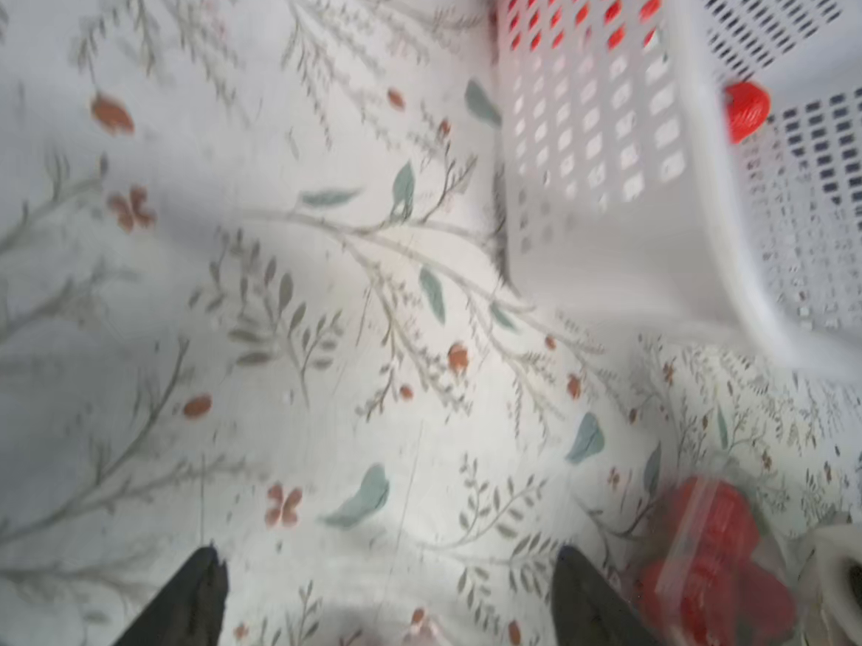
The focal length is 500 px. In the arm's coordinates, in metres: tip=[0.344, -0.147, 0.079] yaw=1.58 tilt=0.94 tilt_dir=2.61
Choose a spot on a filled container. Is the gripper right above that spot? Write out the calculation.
Filled container: pixel (711, 576)
Going straight down, the gripper lands at: (257, 531)
Offset right in the picture ≈ 0.196 m
Offset up in the picture ≈ -0.029 m
Picture right, in the arm's axes = (cos(yaw), sin(yaw)) = (cos(1.58), sin(1.58)) = (-0.009, 1.000)
Picture up, in the arm's axes = (-sin(yaw), cos(yaw)) = (-1.000, -0.009)
Move = offset right × picture right + offset up × picture up = 0.196 × (-0.009, 1.000) + (-0.029) × (-1.000, -0.009) = (0.027, 0.196) m
Target = tip + move = (0.344, -0.147) + (0.027, 0.196) = (0.371, 0.049) m
Length of the move = √(0.027² + 0.196²) = 0.198 m
Lined up (within 0.02 m)? 0.198 ≥ 0.02, so no
